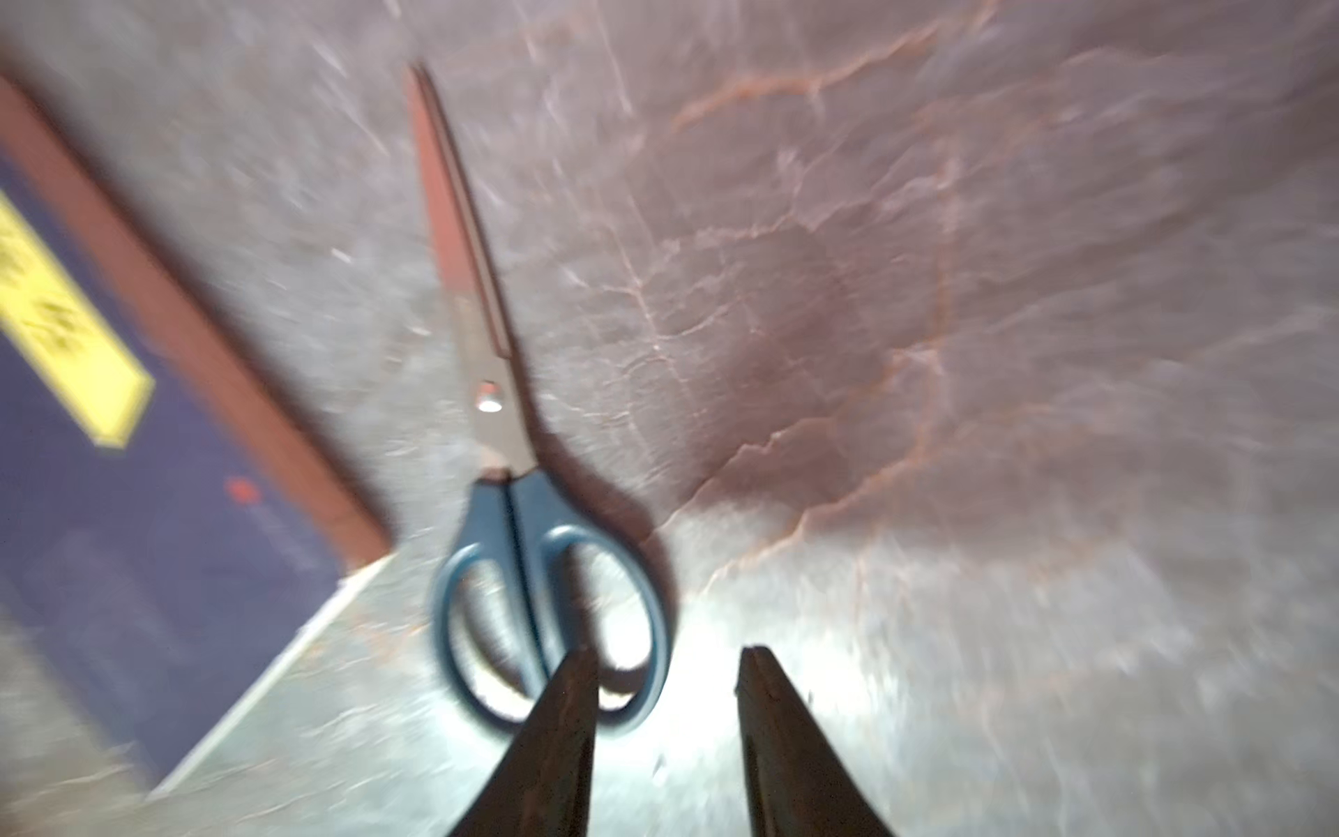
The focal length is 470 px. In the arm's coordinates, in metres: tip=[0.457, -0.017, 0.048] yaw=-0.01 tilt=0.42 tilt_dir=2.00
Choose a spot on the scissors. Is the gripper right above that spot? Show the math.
Scissors: at (523, 524)
Where the gripper would land: (687, 602)
Gap right in the picture ≈ -0.041 m
Gap up in the picture ≈ 0.021 m
Picture right, in the arm's axes = (cos(yaw), sin(yaw)) = (cos(-0.01), sin(-0.01)) = (1.000, -0.010)
Picture up, in the arm's axes = (-sin(yaw), cos(yaw)) = (0.010, 1.000)
Move = gap right × picture right + gap up × picture up = -0.041 × (1.000, -0.010) + 0.021 × (0.010, 1.000) = (-0.041, 0.021) m
Goal = tip + move = (0.457, -0.017) + (-0.041, 0.021) = (0.416, 0.004) m
Length of the move = √((-0.041)² + 0.021²) = 0.046 m
Lined up (within 0.02 m)? 0.046 ≥ 0.02, so no
